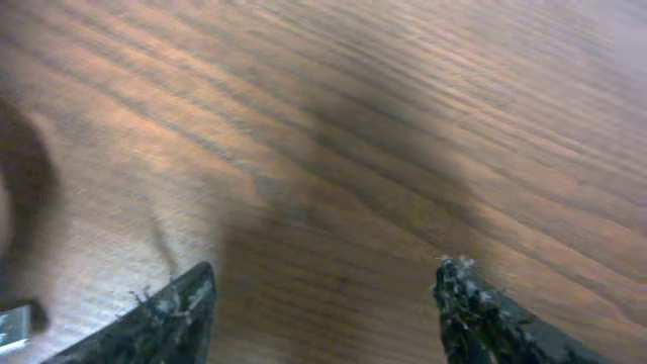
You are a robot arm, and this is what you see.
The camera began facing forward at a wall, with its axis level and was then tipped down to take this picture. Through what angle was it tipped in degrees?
71 degrees
